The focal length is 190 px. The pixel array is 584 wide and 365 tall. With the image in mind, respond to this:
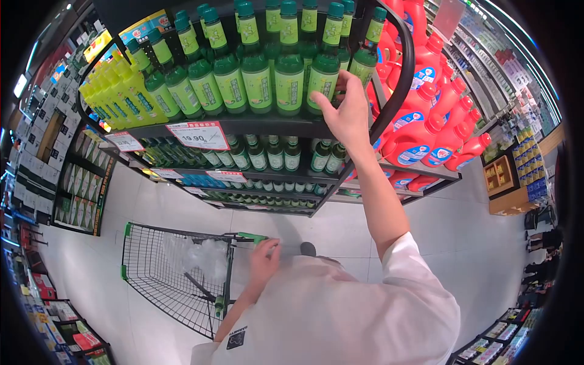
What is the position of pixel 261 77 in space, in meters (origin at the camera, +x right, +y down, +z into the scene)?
(-0.038, -0.182, 0.271)

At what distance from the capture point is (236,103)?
33.4cm

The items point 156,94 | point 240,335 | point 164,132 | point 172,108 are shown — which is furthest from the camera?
point 164,132

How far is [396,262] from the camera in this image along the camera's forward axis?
0.253 metres

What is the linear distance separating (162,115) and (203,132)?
0.394 feet

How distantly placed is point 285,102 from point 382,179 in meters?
0.221

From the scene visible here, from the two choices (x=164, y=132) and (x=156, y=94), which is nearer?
(x=156, y=94)

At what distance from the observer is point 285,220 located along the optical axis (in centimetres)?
151.9

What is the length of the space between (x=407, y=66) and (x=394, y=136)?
0.508 m

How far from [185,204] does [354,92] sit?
174.9 cm

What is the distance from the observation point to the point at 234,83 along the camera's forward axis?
0.934 ft

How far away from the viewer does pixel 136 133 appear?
17.79 inches

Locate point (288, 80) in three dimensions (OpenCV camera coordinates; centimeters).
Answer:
(0.7, -17.3, 26.7)

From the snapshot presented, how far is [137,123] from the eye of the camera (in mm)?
363

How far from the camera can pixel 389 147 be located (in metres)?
0.673

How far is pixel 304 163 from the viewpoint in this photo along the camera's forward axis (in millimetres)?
629

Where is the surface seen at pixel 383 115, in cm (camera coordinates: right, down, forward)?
(18.2, -13.2, 28.9)

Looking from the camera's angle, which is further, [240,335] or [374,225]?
[374,225]

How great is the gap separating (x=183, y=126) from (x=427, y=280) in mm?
542

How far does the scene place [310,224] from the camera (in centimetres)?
150.7

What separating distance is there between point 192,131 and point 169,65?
169 mm

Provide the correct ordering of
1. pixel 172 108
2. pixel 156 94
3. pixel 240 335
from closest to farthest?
1. pixel 240 335
2. pixel 156 94
3. pixel 172 108
